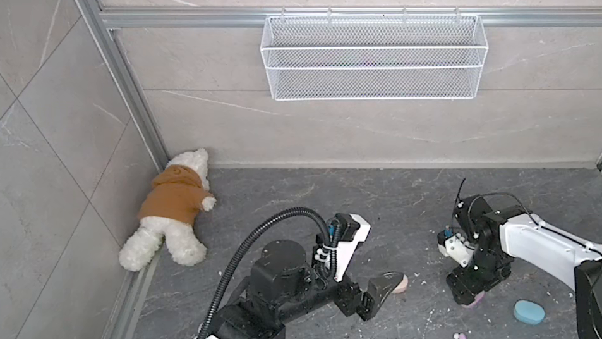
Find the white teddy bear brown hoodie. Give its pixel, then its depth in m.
(175, 197), 1.070 m
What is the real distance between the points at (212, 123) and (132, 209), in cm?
27.8
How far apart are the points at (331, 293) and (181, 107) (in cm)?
71.5
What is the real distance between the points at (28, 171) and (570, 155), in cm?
122.3
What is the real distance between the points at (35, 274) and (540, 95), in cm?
109.7
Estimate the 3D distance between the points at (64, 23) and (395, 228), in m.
0.789
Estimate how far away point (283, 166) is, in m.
1.241
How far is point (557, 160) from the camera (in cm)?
127.7
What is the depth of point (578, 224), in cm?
112.4
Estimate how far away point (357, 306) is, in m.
0.676
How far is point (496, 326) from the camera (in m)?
0.947
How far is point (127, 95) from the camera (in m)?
1.052
